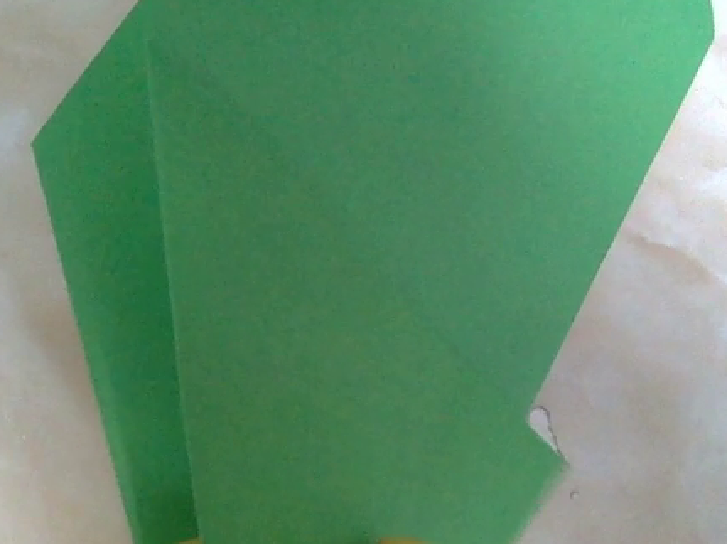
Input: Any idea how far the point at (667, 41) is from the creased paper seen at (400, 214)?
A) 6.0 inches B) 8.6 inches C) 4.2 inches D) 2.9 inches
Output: D)
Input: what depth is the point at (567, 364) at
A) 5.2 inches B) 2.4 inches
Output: A)
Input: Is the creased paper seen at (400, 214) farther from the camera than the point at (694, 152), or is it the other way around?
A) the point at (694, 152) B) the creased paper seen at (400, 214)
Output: A)
